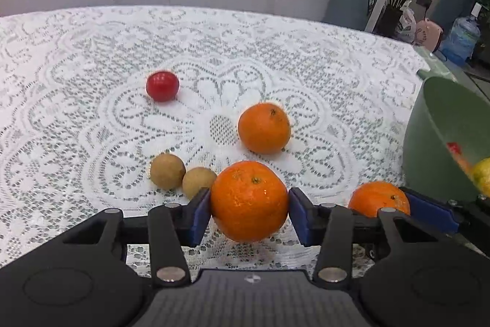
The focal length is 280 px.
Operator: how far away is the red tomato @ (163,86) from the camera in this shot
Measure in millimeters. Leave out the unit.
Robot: 248
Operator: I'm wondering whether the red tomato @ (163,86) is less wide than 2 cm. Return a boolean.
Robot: false
